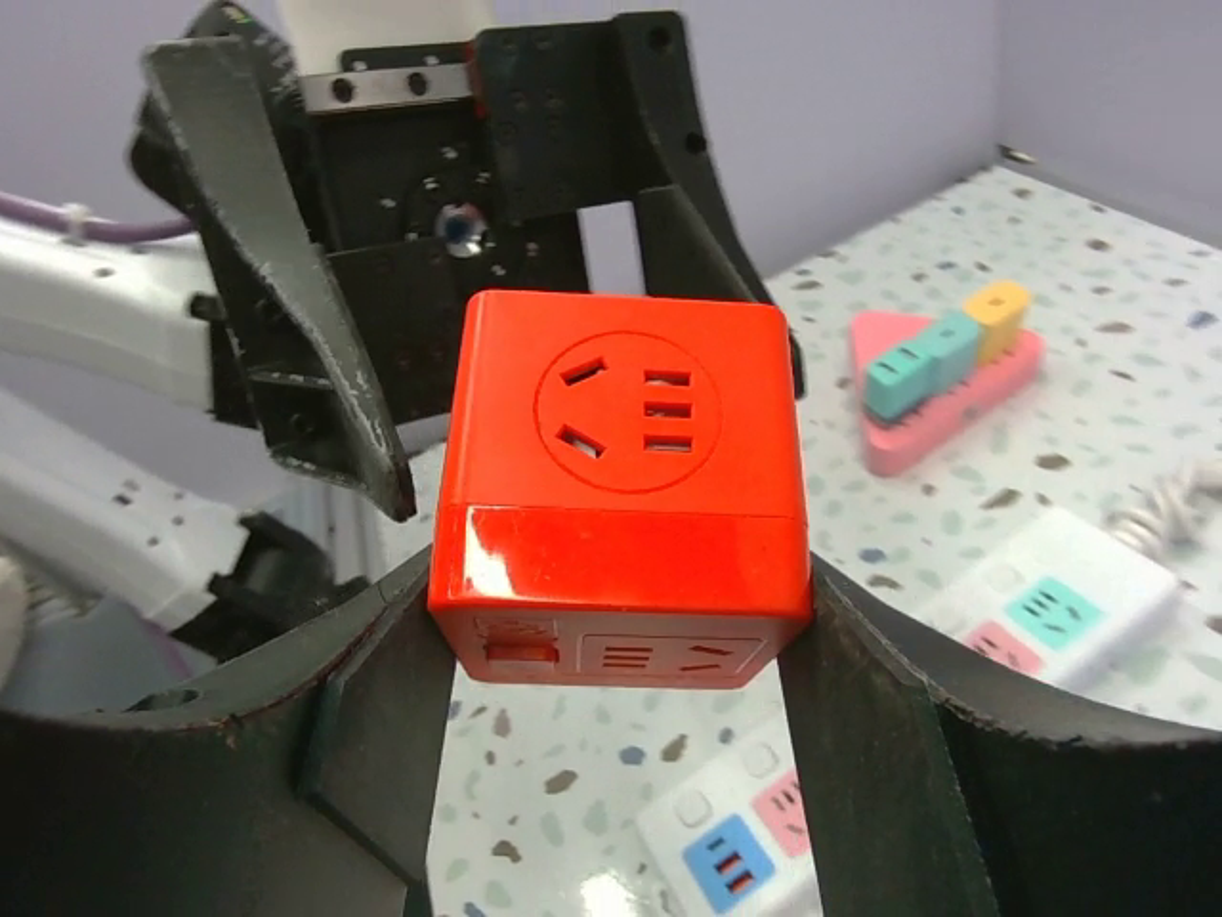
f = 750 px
Tell me: the white plastic power strip at (728, 839) or the red plug cube at (621, 545), which is nearer the camera? -> Of the two, the white plastic power strip at (728, 839) and the red plug cube at (621, 545), the one nearest the camera is the red plug cube.
Test: the red plug cube at (621, 545) width greater than 3 cm? -> Yes.
